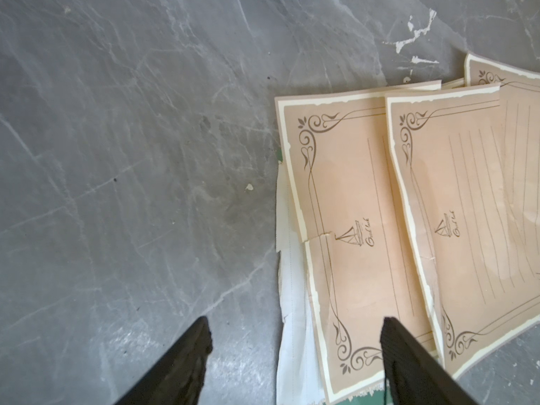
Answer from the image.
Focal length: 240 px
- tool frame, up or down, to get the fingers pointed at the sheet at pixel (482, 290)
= down
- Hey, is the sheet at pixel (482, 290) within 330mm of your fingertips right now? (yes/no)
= Yes.
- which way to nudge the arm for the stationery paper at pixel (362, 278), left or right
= right
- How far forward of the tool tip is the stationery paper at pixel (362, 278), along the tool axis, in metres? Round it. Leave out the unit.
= 0.06
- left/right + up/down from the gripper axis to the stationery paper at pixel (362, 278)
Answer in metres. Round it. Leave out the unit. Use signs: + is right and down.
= [0.05, 0.03]
